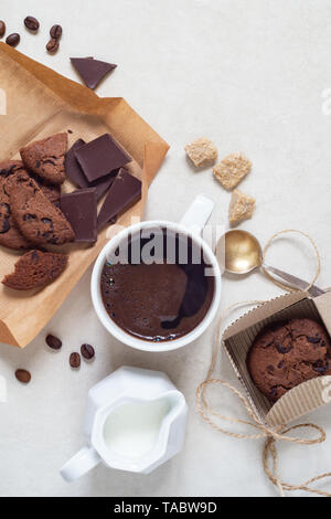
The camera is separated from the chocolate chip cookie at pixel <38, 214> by 49.4 centimeters.
